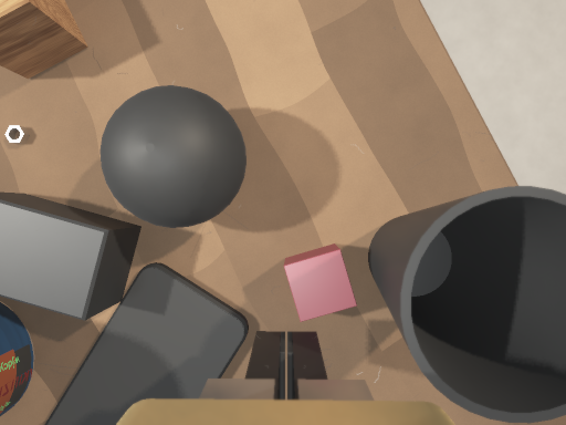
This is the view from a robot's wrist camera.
Operator: Determine whether the phone seen at (153, 349) is positioned at a distance of less than 9 cm from the camera.
Robot: No.
Operator: How far away from the viewer does the nut seen at (12, 134) sit? In cm, please.
Robot: Approximately 21.6 cm.
Operator: What's the distance to the point at (140, 341) from the camera position? In cm, please.
Robot: Approximately 20.9 cm.
Operator: Checking: how far is the point at (471, 350) from my camera right now? In cm, please.
Robot: Approximately 14.6 cm.
Operator: Estimate depth: the cup seen at (483, 299). In cm, please.
Robot: Approximately 17.1 cm.
Operator: What's the camera depth reading for the point at (83, 40)? In cm, please.
Robot: Approximately 21.3 cm.
Operator: depth check: the ball seen at (173, 156) beyond the point at (234, 48)?
Robot: No.
Operator: Between the block seen at (320, 282) and the point at (496, 33), which is at greater depth?
Robot: The point at (496, 33).
